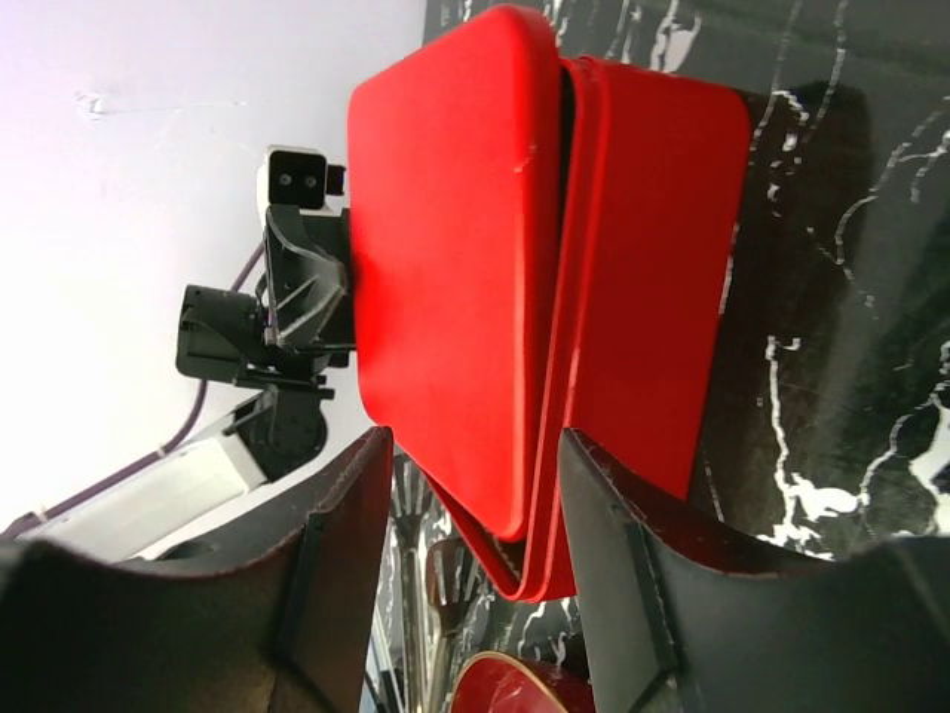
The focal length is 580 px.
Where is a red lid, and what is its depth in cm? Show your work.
Location: (456, 127)
Opposite edges: (454, 31), (454, 498)
Size in the image = 498 - 31 = 467 px
Physical size ~ 17.5 cm
Distance = focal length * physical size / size in the image = 580 * 17.5 / 467 = 21.7 cm
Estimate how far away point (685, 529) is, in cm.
8.0
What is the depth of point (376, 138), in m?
0.282
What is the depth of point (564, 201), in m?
0.173
